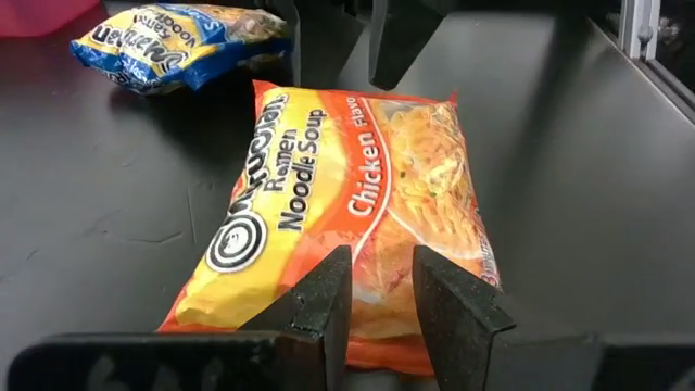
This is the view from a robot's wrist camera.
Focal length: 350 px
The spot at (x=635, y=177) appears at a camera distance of 18.5 centimetres.
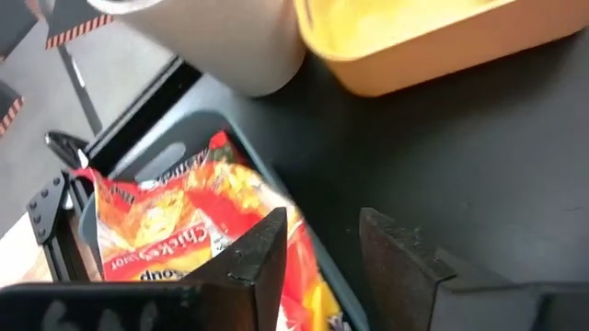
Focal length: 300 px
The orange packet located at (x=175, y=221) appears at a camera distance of 17.9 centimetres.
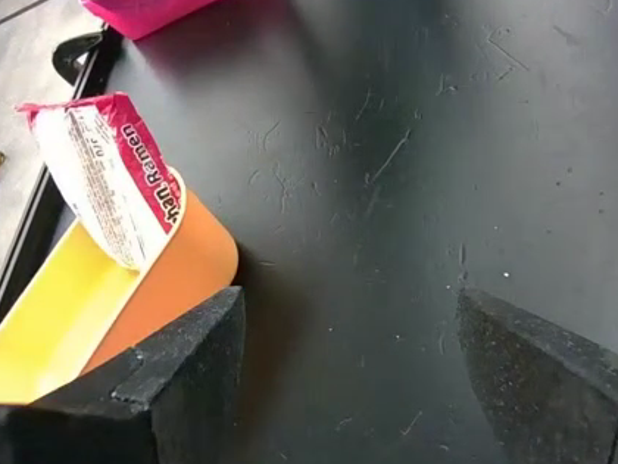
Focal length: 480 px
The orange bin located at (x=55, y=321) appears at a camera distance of 36.7 centimetres.
